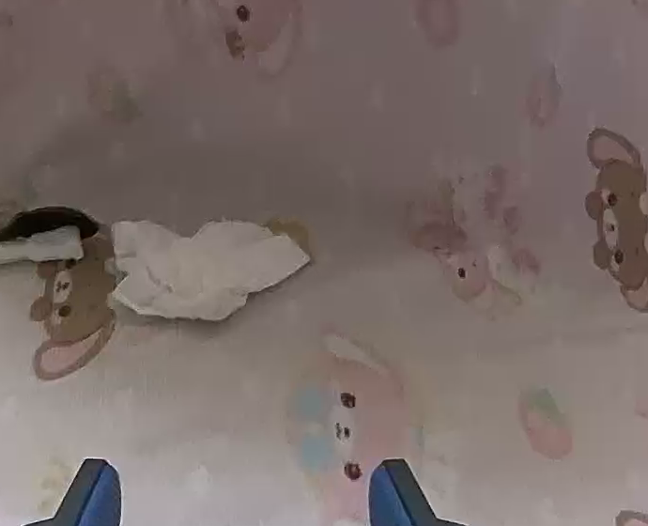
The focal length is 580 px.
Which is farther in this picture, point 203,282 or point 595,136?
point 595,136

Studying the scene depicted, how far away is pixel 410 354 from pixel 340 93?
11.2cm

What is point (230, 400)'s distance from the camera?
0.609 ft

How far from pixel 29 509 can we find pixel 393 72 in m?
0.211

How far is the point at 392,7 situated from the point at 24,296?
189 millimetres

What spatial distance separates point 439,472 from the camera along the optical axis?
17.2cm

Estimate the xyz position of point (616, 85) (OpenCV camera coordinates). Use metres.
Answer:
(0.139, -0.085, 0.239)

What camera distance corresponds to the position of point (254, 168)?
0.262m

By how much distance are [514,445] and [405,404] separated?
4.1cm

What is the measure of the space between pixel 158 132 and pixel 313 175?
74 millimetres

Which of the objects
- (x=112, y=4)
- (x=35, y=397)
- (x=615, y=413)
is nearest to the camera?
(x=35, y=397)

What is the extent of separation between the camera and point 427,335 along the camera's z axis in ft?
0.727

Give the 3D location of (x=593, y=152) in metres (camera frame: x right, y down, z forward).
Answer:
(0.133, -0.056, 0.259)

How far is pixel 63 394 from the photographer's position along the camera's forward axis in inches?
6.96

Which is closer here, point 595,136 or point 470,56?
point 470,56

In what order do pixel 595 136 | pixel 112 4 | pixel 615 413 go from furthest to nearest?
1. pixel 595 136
2. pixel 112 4
3. pixel 615 413

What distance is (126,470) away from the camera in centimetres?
15.8

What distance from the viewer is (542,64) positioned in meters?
0.232

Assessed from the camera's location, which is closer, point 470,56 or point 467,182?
point 470,56

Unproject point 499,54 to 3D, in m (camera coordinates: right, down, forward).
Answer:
(0.076, -0.089, 0.227)

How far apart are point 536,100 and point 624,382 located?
126 millimetres

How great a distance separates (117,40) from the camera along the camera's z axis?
234 millimetres

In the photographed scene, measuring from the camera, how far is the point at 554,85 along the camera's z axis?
239mm
